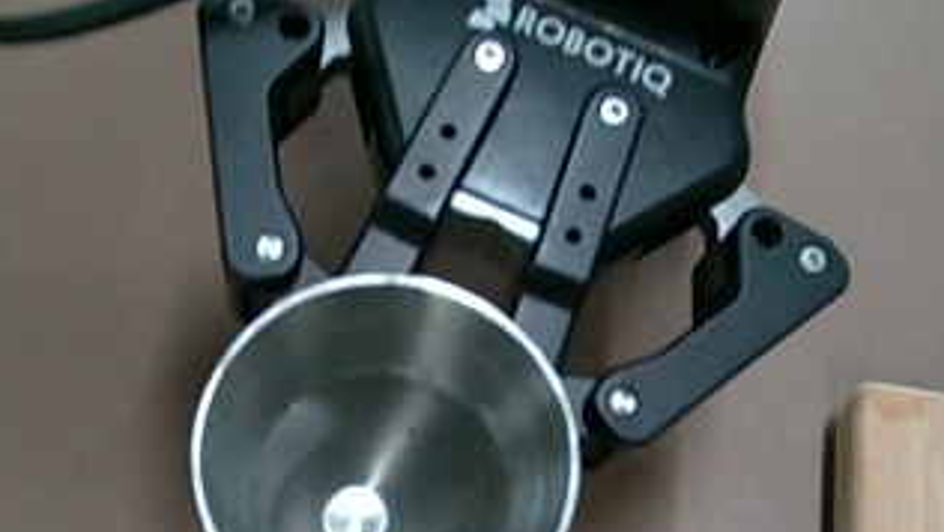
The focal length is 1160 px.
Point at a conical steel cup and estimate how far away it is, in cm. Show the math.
Location: (383, 452)
Opposite edges: (195, 419), (572, 419)
Size in the image = 572 - 195 = 377 px
Real size ~ 5.8 cm
Depth = focal length * real size / size in the image = 1160 * 5.8 / 377 = 17.8 cm
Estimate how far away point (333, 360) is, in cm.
18.6
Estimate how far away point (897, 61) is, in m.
0.355
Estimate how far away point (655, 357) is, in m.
0.201
